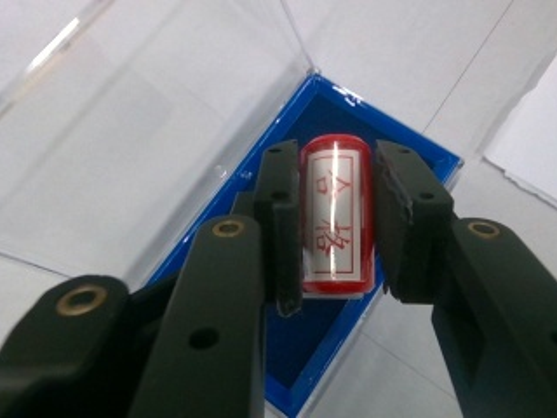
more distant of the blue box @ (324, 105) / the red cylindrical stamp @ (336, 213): blue box
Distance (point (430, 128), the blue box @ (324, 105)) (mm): 56
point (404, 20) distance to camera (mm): 203
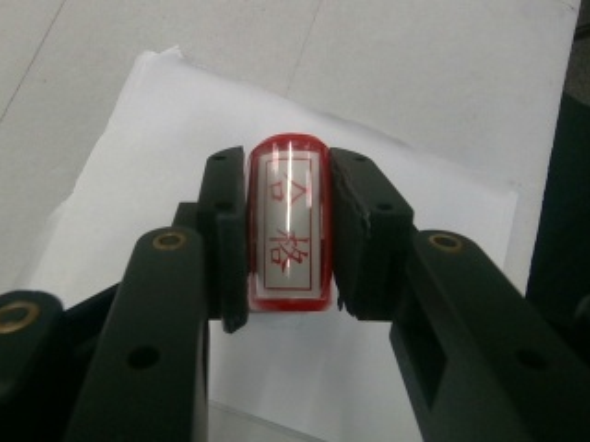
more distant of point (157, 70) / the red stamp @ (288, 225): point (157, 70)
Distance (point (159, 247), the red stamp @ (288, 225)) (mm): 37
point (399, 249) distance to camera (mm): 86
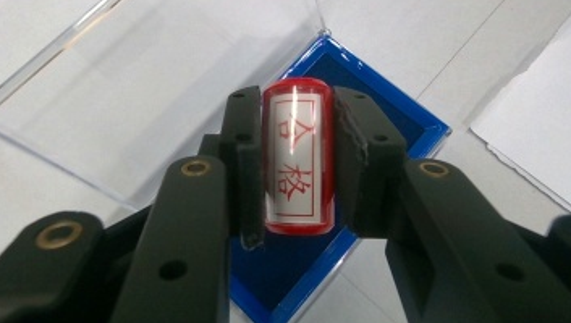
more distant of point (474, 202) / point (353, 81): point (353, 81)
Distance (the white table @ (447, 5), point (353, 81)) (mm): 84
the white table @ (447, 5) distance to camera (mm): 210
